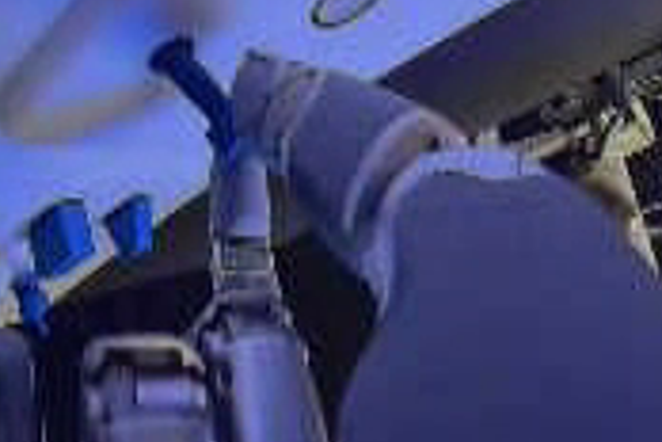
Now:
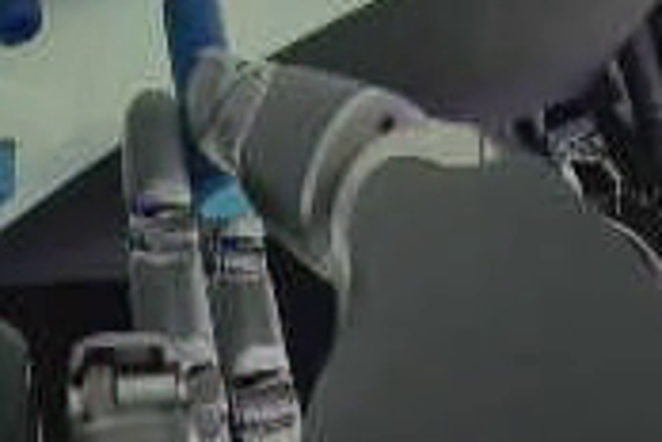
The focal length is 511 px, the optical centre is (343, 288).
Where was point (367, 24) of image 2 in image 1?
[476, 36]
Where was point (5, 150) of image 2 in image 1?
[141, 205]
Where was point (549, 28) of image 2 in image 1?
[638, 4]
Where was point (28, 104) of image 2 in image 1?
[165, 164]
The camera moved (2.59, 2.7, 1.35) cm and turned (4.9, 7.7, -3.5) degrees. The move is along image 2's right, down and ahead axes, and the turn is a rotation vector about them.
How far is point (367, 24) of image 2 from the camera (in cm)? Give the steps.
In image 1: (476, 36)
Lens distortion: too large to triangulate
Depth by eye ≈ 23.3 cm
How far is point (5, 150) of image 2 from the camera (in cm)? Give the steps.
In image 1: (141, 205)
Lens distortion: too large to triangulate
Depth by eye ≈ 17.1 cm
